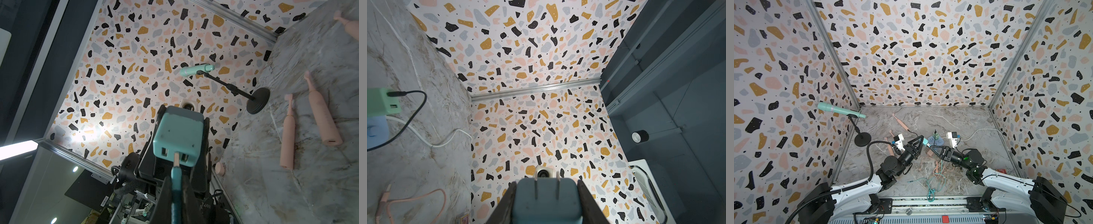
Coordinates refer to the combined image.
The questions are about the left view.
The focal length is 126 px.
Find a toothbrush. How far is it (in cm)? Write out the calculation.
Position in the image: (287, 135)
Edges: (286, 168), (290, 94)
Apparent size = √((290 - 286)² + (168 - 94)²) = 74 px
True size ≈ 20.6 cm
Distance from the camera = focal length · true size / apparent size = 126 · 20.6 / 74 = 35.1 cm
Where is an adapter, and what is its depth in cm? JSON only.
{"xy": [178, 139], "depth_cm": 10.3}
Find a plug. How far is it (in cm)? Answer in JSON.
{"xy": [176, 161], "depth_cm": 9.7}
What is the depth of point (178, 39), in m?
0.696
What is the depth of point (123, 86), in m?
0.724
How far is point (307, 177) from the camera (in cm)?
26.1
